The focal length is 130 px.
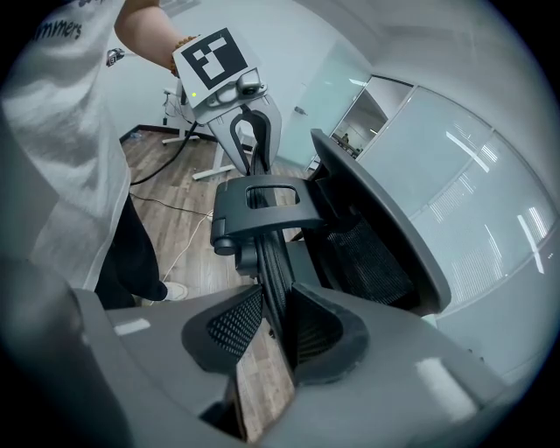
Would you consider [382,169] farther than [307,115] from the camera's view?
No

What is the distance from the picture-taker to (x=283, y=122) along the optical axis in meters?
2.005

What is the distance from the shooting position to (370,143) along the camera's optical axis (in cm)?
160.0

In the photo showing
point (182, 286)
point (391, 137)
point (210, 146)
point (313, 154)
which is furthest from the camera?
point (313, 154)

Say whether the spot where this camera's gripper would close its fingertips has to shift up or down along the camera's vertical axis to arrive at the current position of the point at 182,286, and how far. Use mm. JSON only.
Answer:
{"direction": "down", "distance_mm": 405}

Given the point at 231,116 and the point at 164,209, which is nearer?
the point at 231,116

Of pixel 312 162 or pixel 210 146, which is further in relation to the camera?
pixel 312 162

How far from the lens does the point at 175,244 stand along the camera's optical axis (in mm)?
926

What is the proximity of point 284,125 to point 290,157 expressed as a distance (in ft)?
2.285

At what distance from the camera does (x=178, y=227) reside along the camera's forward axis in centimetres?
101.4

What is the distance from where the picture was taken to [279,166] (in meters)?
2.530

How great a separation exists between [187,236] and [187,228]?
81mm

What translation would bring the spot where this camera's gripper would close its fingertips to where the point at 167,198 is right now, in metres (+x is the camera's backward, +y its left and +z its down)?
(-0.997, 1.139, -0.302)

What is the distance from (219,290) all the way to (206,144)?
2.256 m

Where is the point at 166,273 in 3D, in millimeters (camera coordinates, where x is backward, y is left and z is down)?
(-775, 845, 381)

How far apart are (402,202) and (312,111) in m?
2.058

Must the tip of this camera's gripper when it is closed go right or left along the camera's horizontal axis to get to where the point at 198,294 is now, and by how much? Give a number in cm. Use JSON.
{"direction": "left", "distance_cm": 59.6}

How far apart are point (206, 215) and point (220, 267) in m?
0.539

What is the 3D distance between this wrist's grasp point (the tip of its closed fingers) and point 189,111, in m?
2.374

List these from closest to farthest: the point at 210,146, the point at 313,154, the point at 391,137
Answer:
the point at 391,137
the point at 210,146
the point at 313,154

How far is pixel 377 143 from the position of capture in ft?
4.917

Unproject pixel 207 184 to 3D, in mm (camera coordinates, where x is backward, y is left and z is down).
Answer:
(-1457, 872, -465)

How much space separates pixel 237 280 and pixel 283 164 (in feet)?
7.916

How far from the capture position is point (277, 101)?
168.9cm

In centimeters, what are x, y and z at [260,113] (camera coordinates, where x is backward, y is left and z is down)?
(-15.6, 2.8, -15.5)

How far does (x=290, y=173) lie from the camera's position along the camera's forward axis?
101.03 inches

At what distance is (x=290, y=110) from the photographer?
1845mm
